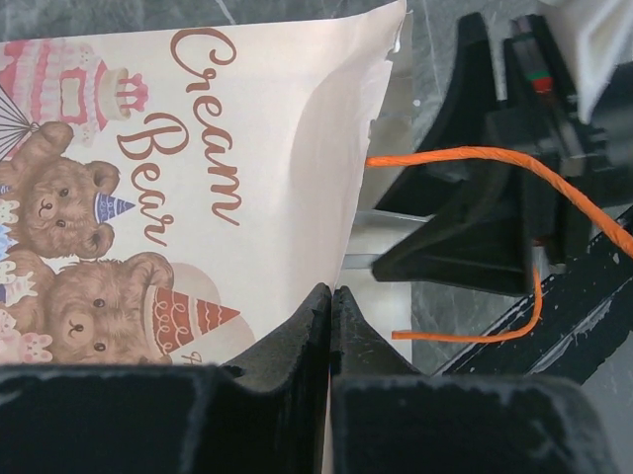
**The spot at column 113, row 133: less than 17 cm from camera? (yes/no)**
No.

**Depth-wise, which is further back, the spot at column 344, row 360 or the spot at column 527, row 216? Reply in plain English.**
That would be the spot at column 527, row 216.

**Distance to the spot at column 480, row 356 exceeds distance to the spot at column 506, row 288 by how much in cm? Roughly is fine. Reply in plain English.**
That's about 20 cm.

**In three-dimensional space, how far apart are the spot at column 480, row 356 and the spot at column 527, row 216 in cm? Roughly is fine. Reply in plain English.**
About 29 cm apart.

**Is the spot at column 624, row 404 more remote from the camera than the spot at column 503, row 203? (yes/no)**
Yes.

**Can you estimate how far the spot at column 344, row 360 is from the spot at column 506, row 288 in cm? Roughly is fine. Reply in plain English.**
They're about 15 cm apart.

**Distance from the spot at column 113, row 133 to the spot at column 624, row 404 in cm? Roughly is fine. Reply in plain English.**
Roughly 55 cm.

